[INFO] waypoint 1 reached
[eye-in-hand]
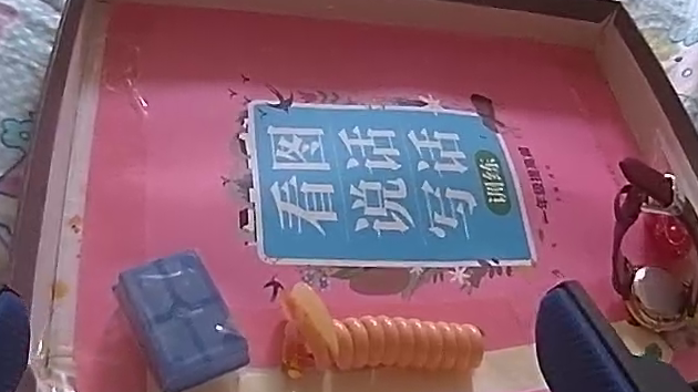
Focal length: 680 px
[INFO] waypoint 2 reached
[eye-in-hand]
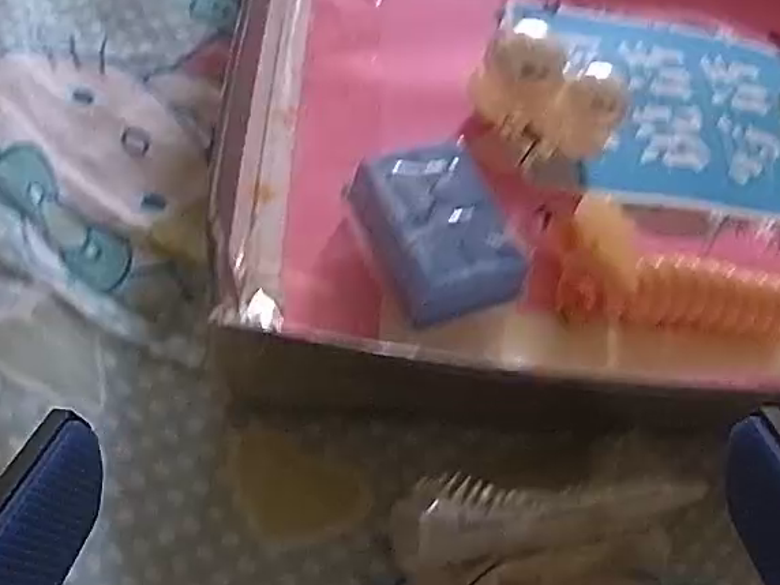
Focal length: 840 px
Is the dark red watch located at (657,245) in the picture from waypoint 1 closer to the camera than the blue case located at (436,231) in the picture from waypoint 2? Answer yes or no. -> no
